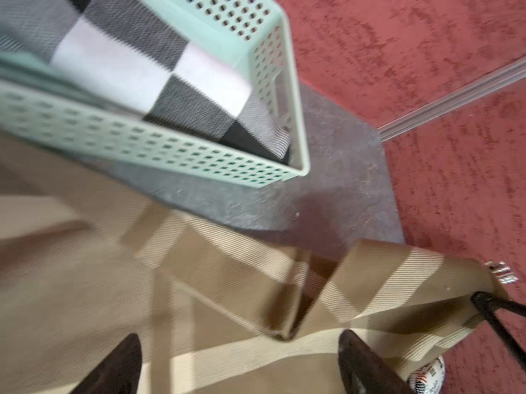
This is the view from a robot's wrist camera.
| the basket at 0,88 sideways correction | left by 147 mm |
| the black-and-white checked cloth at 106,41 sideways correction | left by 112 mm |
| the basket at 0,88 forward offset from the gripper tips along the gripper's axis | 98 mm |
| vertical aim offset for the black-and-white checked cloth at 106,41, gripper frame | up by 116 mm |
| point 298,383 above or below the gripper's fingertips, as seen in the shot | below |
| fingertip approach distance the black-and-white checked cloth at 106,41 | 172 mm |
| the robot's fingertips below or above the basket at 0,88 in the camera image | below |
